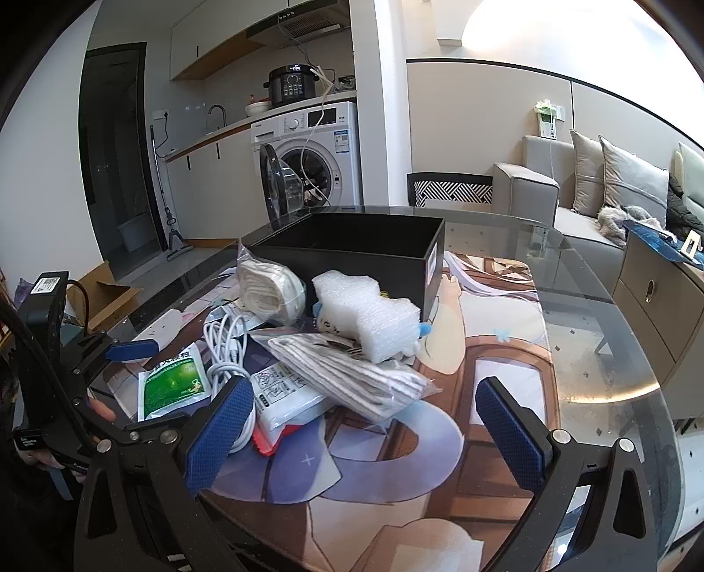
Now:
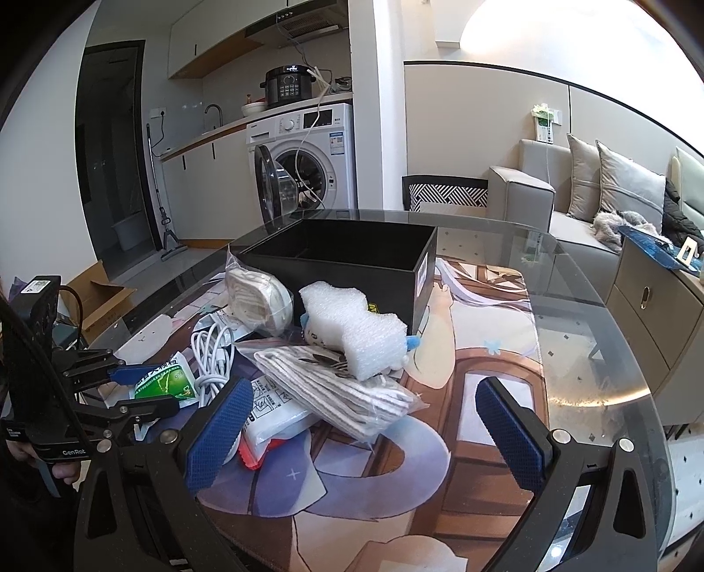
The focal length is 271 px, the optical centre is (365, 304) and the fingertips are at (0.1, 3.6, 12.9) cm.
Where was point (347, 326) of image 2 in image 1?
[361, 310]
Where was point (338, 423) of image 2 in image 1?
[354, 405]
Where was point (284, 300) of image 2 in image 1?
[297, 289]
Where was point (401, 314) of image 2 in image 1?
[414, 299]
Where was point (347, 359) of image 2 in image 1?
[361, 343]
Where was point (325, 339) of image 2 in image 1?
[338, 326]
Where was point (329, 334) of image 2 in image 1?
[343, 320]
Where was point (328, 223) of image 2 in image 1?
[338, 216]
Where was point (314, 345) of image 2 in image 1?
[327, 333]
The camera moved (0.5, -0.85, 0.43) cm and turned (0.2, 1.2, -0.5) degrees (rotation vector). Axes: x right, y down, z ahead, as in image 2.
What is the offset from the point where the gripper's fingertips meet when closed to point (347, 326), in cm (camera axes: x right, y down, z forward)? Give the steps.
Same point in image 1: (361, 310)
Lens distortion: small
Corrected for the turn = (361, 310) rotated by (-0.2, -1.2, 0.5) degrees = (355, 311)
Shift in y = 311 − 326 = -15 px
Pixels from centre = 311 − 304 = 7 px
Depth = (focal length × move down − pixels from centre × move ahead) ÷ shift = (271 × (-0.85) − 7 × 0.43) ÷ (-15) = (-230.35 − 3.01) ÷ (-15) = -233.36 ÷ (-15) = 15.6 cm
Right of the camera = (x − centre x) × depth ÷ focal length = (347 − 365) × 15.6 ÷ 271 = -1.0 cm
Down from the camera = (y − centre y) × depth ÷ focal length = (326 − 304) × 15.6 ÷ 271 = 1.3 cm
Offset = (right, down, depth) − fingertips = (-1.0, 1.3, 15.6) − (0.1, 3.6, 12.9) = (-1.1, -2.3, 2.7) cm
Between the fingers? no
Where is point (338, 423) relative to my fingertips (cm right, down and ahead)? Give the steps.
Same point in image 1: (354, 405)
Lens distortion: too large to triangulate
Estimated depth ≈ 13.5 cm
Right of the camera ≈ -1.5 cm
Down from the camera ≈ 6.4 cm
Offset = (right, down, depth) − fingertips = (-1.5, 6.4, 13.5) − (0.1, 3.6, 12.9) = (-1.6, 2.8, 0.6) cm
Between the fingers? no
